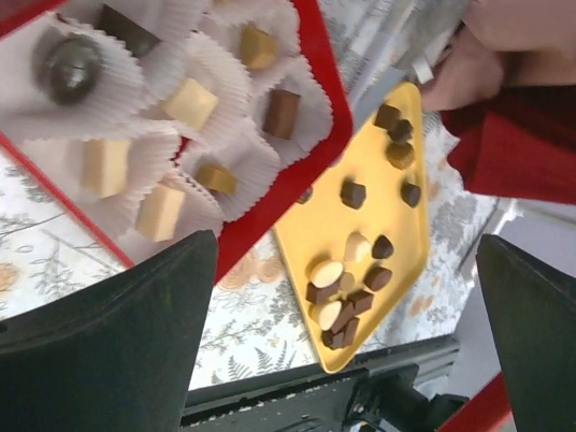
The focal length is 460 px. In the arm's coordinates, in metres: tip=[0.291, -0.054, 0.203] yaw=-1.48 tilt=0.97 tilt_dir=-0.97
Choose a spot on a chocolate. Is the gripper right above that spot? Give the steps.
Chocolate: at (70, 69)
Going straight down, the gripper lands at: (100, 127)
Error right in the image: about -0.006 m
Error up in the image: about 0.032 m
Image right, in the arm's axes = (cos(yaw), sin(yaw)) = (cos(-1.48), sin(-1.48)) = (0.091, -0.996)
Image up, in the arm's axes = (-sin(yaw), cos(yaw)) = (0.996, 0.091)
Move = error right * image right + error up * image up = -0.006 * (0.091, -0.996) + 0.032 * (0.996, 0.091) = (0.031, 0.009) m
New position = tip + move = (0.291, -0.054) + (0.031, 0.009) = (0.322, -0.045) m
Length of the move = sqrt(0.031^2 + 0.009^2) = 0.032 m
Lined up (within 0.02 m)? 0.032 >= 0.02, so no
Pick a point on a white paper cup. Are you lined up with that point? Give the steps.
White paper cup: at (314, 115)
Going straight down, the gripper lands at: (100, 127)
Error right in the image: about 0.157 m
Error up in the image: about -0.032 m (as if seen from straight overhead; perspective puts the point's pixel above the landing spot)
Image right, in the arm's axes = (cos(yaw), sin(yaw)) = (cos(-1.48), sin(-1.48)) = (0.091, -0.996)
Image up, in the arm's axes = (-sin(yaw), cos(yaw)) = (0.996, 0.091)
Move = error right * image right + error up * image up = 0.157 * (0.091, -0.996) + (-0.032) * (0.996, 0.091) = (-0.018, -0.159) m
New position = tip + move = (0.291, -0.054) + (-0.018, -0.159) = (0.273, -0.213) m
Length of the move = sqrt((-0.018)^2 + (-0.159)^2) = 0.160 m
Lined up (within 0.02 m)? 0.160 >= 0.02, so no
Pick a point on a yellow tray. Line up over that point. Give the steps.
Yellow tray: at (314, 228)
Going straight down, the gripper lands at: (100, 127)
Error right in the image: about 0.179 m
Error up in the image: about -0.158 m
Image right, in the arm's axes = (cos(yaw), sin(yaw)) = (cos(-1.48), sin(-1.48)) = (0.091, -0.996)
Image up, in the arm's axes = (-sin(yaw), cos(yaw)) = (0.996, 0.091)
Move = error right * image right + error up * image up = 0.179 * (0.091, -0.996) + (-0.158) * (0.996, 0.091) = (-0.141, -0.193) m
New position = tip + move = (0.291, -0.054) + (-0.141, -0.193) = (0.150, -0.247) m
Length of the move = sqrt((-0.141)^2 + (-0.193)^2) = 0.239 m
Already lined up (within 0.02 m)? 0.239 >= 0.02, so no
